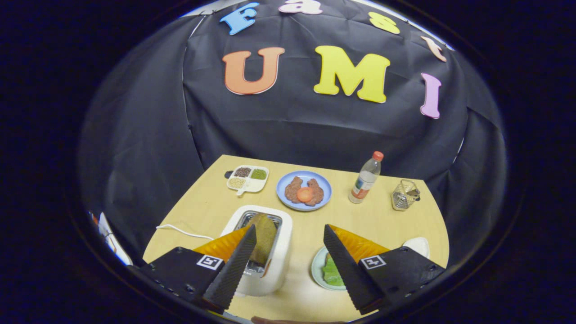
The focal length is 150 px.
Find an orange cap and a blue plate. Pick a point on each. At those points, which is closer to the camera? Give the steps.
Orange cap: pixel (376, 155), depth ≈ 36.4 cm
Blue plate: pixel (304, 174), depth ≈ 58.2 cm
Compare the depths: 36.4 < 58.2
Closer to the camera: orange cap
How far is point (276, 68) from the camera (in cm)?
50.5
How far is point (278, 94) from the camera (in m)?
0.587
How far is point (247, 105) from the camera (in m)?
0.624
